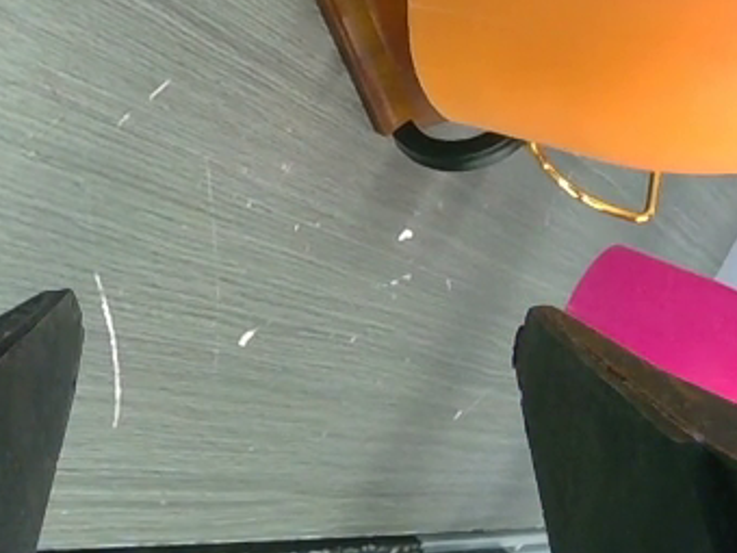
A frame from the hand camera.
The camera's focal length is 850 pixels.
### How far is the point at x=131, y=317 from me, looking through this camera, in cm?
34.3 centimetres

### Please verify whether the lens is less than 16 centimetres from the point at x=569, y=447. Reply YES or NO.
YES

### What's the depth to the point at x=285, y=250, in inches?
15.4 inches

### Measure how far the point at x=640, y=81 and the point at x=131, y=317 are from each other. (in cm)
23.5 centimetres

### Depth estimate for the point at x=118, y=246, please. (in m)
0.321 metres

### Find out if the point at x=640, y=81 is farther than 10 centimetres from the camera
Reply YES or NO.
YES

